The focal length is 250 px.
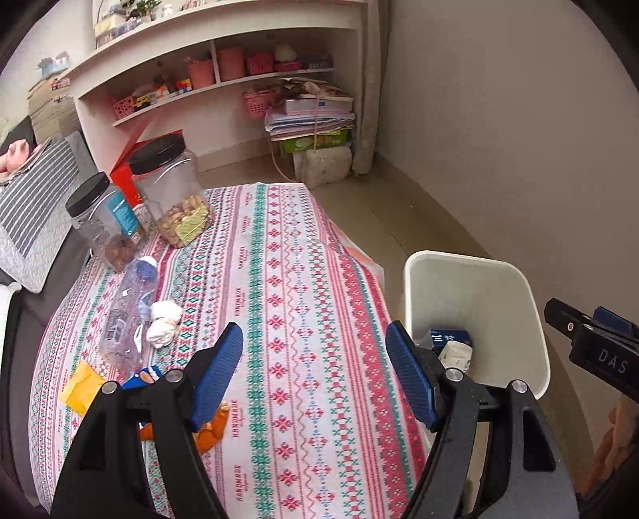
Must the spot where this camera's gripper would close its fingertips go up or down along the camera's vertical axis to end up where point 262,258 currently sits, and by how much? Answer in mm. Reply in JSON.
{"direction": "up", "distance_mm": 42}

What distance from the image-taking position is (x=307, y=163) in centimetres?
83.8

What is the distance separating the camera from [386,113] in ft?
2.65

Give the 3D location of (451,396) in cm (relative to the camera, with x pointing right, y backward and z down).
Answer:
(4.4, -6.2, 4.3)

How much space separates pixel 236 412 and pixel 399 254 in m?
0.61

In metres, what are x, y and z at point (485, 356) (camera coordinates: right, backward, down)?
(0.322, -0.357, 0.173)

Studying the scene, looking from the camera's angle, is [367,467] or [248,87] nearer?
[367,467]

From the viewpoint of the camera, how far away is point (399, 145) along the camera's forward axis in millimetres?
808

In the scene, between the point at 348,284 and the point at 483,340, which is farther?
the point at 483,340

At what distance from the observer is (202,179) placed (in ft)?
3.51

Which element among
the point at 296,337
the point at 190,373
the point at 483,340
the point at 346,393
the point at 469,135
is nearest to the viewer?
the point at 190,373

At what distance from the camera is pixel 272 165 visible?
1.09 metres

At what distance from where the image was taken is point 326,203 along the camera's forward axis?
0.87 m

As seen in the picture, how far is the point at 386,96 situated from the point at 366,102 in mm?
130

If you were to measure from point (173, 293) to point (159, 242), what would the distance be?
132 millimetres

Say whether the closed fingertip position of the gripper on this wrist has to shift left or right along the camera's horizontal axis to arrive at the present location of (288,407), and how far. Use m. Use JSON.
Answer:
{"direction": "left", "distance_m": 0.025}

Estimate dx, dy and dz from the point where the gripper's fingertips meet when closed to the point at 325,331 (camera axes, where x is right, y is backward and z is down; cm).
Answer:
(1.2, -13.4, 4.0)

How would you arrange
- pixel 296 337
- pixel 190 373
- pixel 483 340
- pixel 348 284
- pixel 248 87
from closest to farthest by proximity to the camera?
pixel 190 373
pixel 296 337
pixel 348 284
pixel 483 340
pixel 248 87

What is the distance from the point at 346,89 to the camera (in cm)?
77.2

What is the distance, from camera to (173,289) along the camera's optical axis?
315 millimetres

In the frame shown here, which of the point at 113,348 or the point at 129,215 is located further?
the point at 129,215

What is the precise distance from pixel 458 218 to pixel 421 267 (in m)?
0.44

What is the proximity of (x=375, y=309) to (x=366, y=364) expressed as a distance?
0.234 feet

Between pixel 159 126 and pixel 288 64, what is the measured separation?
652mm

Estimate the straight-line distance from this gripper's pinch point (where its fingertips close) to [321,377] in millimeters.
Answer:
127

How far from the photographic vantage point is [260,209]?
40.4 centimetres

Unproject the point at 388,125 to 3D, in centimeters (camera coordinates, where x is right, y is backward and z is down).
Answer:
(28.9, -82.2, -54.3)
